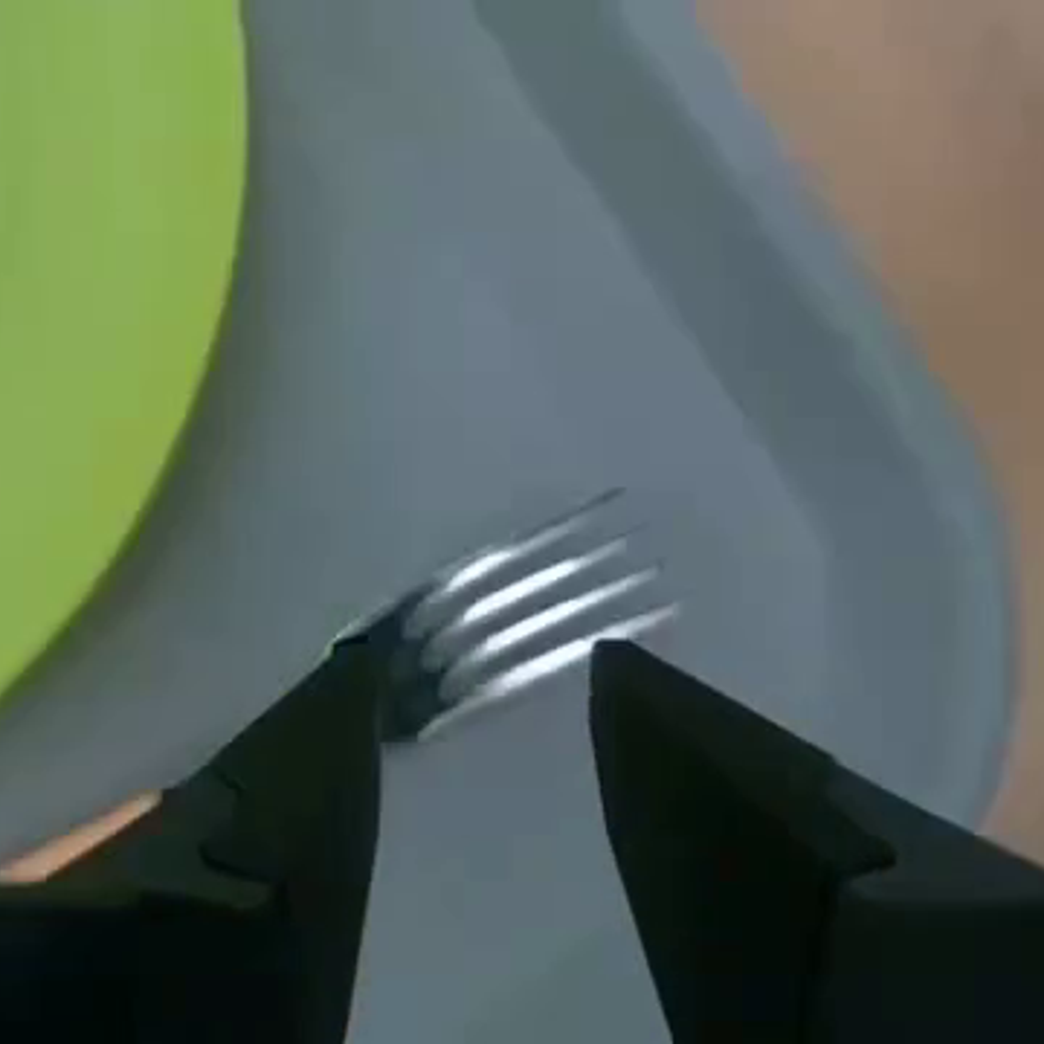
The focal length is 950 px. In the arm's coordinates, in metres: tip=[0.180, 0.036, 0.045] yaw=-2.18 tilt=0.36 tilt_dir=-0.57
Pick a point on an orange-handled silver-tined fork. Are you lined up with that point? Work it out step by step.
Orange-handled silver-tined fork: at (520, 619)
Where the gripper would land: (480, 630)
Error right in the picture ≈ 0.006 m
Error up in the picture ≈ 0.002 m
Picture right, in the arm's axes = (cos(yaw), sin(yaw)) = (cos(-2.18), sin(-2.18)) = (-0.572, -0.820)
Picture up, in the arm's axes = (-sin(yaw), cos(yaw)) = (0.820, -0.572)
Move = error right × picture right + error up × picture up = 0.006 × (-0.572, -0.820) + 0.002 × (0.820, -0.572) = (-0.002, -0.006) m
Target = tip + move = (0.180, 0.036) + (-0.002, -0.006) = (0.178, 0.030) m
Length of the move = √((-0.002)² + (-0.006)²) = 0.006 m
Lined up (within 0.02 m)? 0.006 < 0.02, so yes
